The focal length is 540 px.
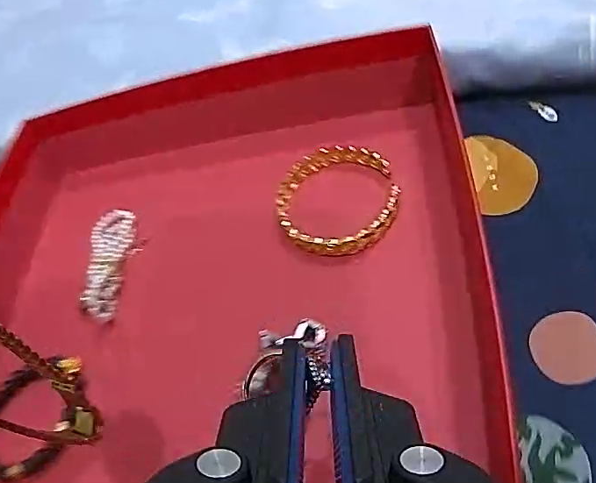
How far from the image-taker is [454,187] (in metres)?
0.228

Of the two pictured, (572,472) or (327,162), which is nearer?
(572,472)

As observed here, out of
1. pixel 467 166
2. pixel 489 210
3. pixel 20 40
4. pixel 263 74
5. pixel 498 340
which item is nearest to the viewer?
pixel 498 340

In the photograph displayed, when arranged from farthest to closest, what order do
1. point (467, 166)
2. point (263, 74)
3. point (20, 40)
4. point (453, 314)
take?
1. point (20, 40)
2. point (263, 74)
3. point (453, 314)
4. point (467, 166)

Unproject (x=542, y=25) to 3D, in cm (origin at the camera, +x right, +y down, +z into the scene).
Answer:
(12.5, -11.1, 24.4)

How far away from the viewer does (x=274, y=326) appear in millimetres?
222

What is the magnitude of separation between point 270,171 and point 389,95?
2.83 inches

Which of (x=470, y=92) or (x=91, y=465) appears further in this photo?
(x=470, y=92)

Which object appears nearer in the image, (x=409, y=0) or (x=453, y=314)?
(x=453, y=314)

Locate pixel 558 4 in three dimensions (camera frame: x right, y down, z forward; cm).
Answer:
(14.0, -12.7, 24.9)

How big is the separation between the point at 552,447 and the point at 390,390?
0.206 feet

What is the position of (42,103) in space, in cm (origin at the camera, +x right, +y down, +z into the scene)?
(-17.1, -9.0, 32.6)

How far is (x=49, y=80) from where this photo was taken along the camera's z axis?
1.119ft

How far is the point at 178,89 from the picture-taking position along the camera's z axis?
0.272 metres

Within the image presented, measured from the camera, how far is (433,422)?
180 millimetres

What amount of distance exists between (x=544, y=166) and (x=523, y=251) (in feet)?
0.162

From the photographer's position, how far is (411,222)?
23.3 cm

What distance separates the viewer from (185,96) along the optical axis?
0.275 metres

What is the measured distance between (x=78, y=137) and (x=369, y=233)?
0.604 feet

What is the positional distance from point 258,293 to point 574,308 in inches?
5.14

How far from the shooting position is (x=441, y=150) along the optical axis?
0.252 m

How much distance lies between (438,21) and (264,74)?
0.317 feet

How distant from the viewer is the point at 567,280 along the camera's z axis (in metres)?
0.196
